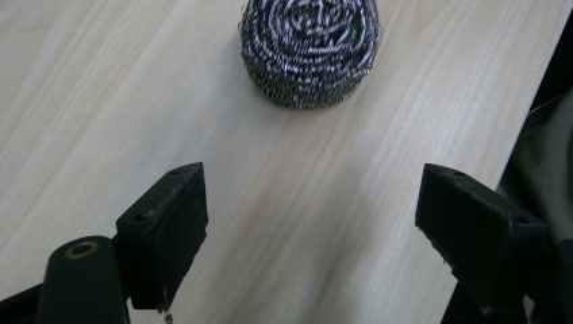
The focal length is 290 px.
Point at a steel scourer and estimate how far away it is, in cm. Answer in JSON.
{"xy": [311, 51], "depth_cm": 10.9}
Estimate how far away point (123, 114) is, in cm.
14.3
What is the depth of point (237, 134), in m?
0.143
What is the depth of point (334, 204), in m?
0.139
